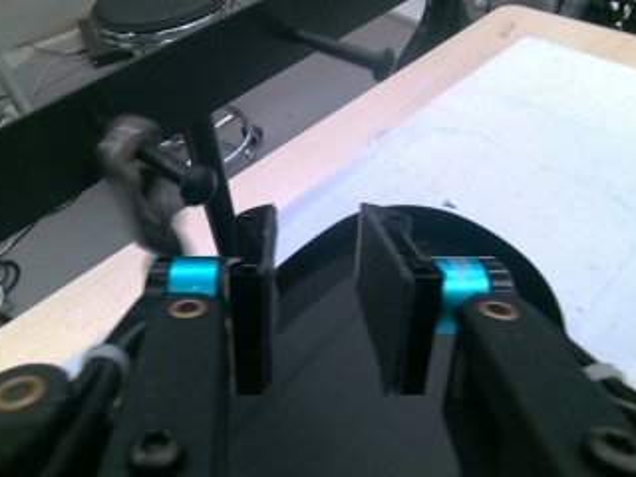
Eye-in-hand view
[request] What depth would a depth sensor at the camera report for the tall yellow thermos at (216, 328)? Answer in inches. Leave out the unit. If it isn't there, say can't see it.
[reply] can't see it
[request] Estimate the extra distance from the camera to the spot at pixel (458, 165) compared with the crossbar at (54, 142). Answer in inches. Leave out the unit. If it isn't there, say can't see it.
[reply] 10.5
[request] what depth is the spot at pixel (450, 215) at
Answer in inches. Leave out the unit.
[reply] 11.3
[request] camera to the spot at pixel (354, 392) distance pls
Answer in inches. Leave out the unit.
[reply] 9.7
